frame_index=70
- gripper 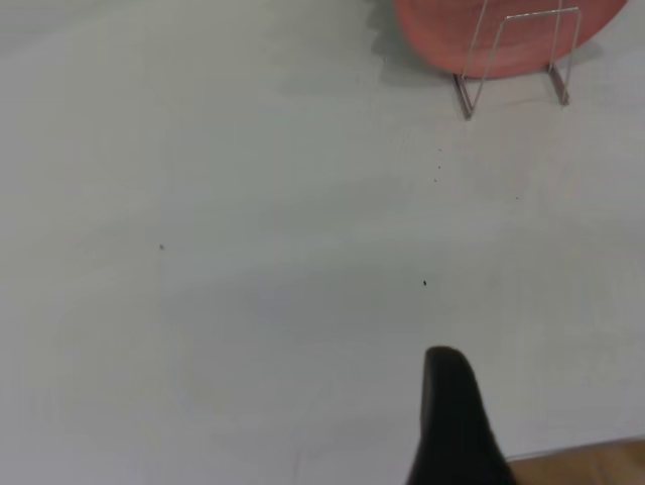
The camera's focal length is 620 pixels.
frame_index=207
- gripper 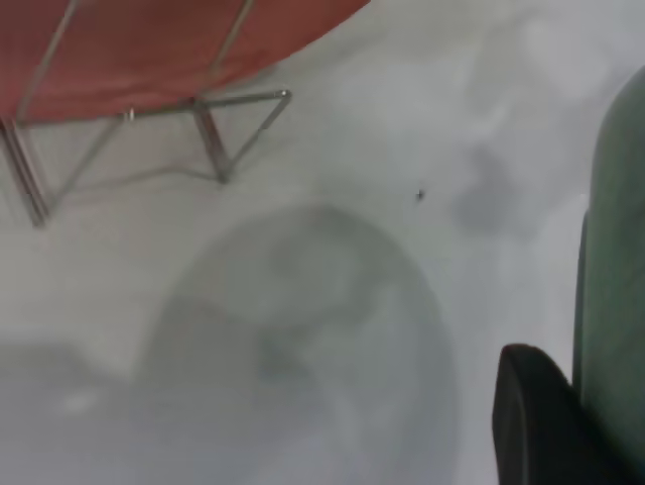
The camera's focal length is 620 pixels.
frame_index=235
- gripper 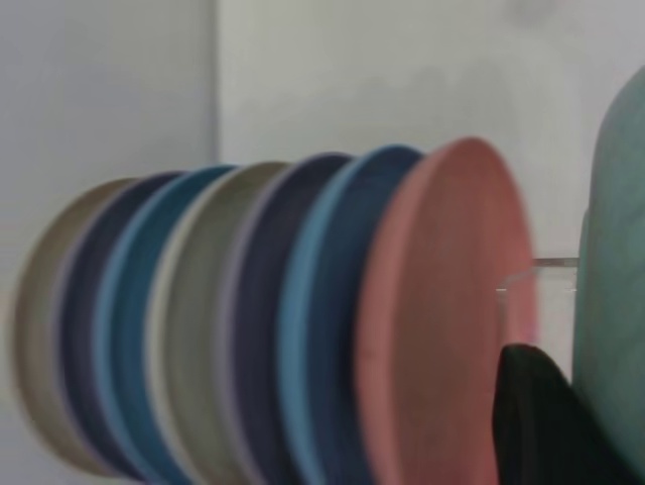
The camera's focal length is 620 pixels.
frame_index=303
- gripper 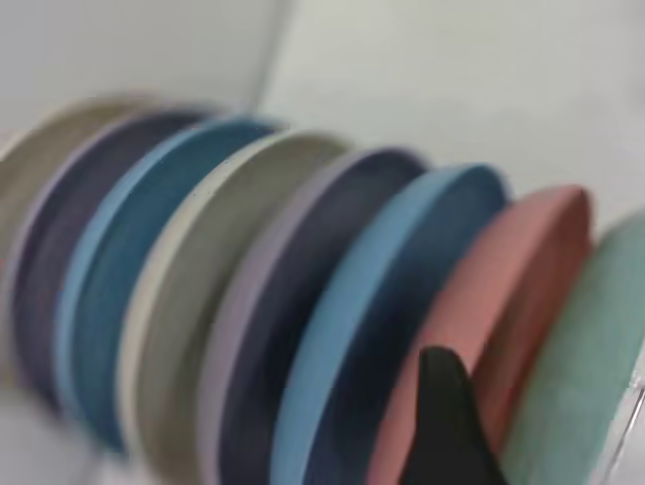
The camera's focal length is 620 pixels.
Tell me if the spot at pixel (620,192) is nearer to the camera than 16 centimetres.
No
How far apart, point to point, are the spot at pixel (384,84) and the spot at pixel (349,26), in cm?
About 5.7 centimetres, straight-line.
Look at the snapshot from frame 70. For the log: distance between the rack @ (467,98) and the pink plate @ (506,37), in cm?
Looks like 5.4 centimetres.
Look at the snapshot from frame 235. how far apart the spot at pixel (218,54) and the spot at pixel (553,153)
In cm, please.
Looks like 30.5 centimetres.
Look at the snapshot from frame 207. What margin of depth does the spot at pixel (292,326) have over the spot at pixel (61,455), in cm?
3.7 centimetres behind.
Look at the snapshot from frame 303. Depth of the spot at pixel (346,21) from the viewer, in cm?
Roughly 42.7 centimetres from the viewpoint.
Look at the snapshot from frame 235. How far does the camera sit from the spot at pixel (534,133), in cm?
Roughly 37.9 centimetres from the viewpoint.
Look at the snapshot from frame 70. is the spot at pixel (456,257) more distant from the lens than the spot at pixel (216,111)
No
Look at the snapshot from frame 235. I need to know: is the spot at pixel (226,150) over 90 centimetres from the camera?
No
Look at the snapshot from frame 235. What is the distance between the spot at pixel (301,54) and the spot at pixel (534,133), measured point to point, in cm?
About 20.0 centimetres.
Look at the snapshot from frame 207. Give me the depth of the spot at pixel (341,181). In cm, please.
25.5 centimetres.
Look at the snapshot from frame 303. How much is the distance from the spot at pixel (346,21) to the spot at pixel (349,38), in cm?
approx 1.5 centimetres
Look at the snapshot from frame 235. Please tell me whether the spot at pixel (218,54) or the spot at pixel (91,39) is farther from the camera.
It would be the spot at pixel (218,54).
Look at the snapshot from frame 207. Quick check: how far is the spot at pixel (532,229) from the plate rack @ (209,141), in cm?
It's about 15.8 centimetres.
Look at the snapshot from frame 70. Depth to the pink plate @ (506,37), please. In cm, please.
It's roughly 48.6 centimetres from the lens.
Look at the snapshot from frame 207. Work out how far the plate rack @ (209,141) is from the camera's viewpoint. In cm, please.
23.3 centimetres, roughly.
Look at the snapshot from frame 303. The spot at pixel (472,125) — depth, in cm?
Somewhere near 36.6 centimetres.
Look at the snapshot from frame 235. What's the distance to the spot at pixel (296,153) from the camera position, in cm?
About 48.3 centimetres from the camera.
